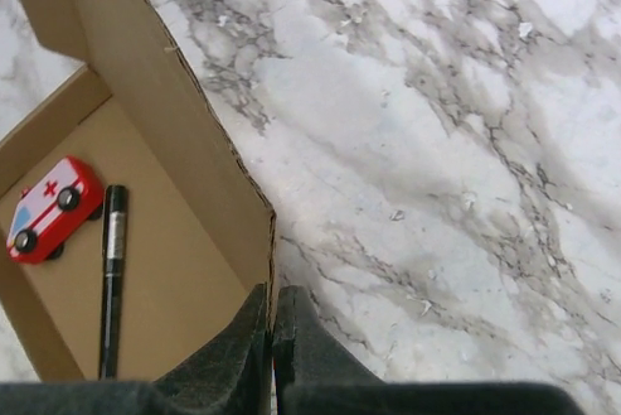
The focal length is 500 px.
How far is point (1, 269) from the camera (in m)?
0.32
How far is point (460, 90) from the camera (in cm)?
32.2
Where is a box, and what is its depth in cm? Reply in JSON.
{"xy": [115, 125], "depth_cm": 32.6}
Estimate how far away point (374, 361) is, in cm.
29.8
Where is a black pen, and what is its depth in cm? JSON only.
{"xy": [115, 216], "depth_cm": 31.0}
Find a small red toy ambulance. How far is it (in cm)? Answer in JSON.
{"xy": [67, 198], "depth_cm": 30.0}
